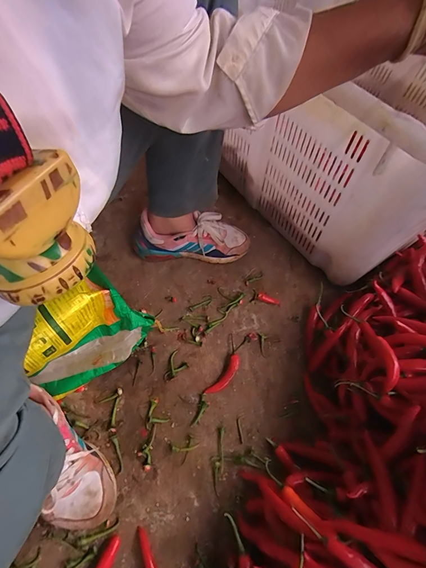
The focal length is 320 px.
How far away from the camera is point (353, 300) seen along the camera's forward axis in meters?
0.608

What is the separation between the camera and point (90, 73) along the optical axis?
18.3cm

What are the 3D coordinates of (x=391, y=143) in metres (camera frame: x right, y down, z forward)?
(0.216, -0.170, 0.383)

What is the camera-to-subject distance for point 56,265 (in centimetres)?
15.0

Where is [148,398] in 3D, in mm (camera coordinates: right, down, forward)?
(-109, 193, 533)

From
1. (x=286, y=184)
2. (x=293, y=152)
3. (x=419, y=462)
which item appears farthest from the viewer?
(x=286, y=184)

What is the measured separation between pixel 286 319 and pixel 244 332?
0.294 ft

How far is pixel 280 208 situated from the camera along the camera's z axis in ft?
2.183

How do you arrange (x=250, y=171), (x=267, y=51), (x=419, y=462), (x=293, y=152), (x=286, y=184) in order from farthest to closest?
(x=250, y=171), (x=286, y=184), (x=293, y=152), (x=419, y=462), (x=267, y=51)

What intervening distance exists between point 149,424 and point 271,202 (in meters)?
0.492

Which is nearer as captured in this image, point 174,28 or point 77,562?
point 174,28

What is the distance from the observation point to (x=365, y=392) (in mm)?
458

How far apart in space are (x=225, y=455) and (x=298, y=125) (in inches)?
21.18

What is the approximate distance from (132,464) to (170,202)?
425 mm

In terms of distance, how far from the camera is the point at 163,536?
0.445 meters

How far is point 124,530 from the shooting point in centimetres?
44.4

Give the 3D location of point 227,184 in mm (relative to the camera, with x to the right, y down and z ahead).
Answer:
(37, -245, 778)

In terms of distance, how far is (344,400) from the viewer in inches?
19.42

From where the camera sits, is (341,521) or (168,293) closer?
(341,521)

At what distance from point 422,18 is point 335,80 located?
75 millimetres

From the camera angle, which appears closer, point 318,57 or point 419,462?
point 318,57

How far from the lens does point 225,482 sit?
0.483 metres

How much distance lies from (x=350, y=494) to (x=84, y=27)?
0.525 m
